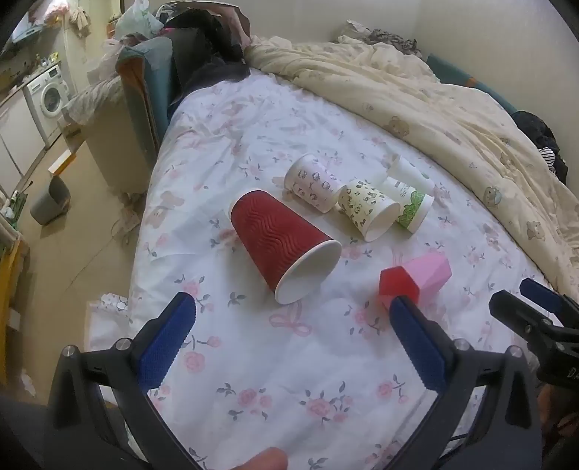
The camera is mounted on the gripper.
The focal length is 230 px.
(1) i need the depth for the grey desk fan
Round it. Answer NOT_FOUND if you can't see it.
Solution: NOT_FOUND
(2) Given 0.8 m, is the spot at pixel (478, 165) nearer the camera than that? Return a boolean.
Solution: True
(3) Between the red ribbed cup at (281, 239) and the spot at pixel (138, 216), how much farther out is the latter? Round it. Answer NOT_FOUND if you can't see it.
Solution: 0.62 m.
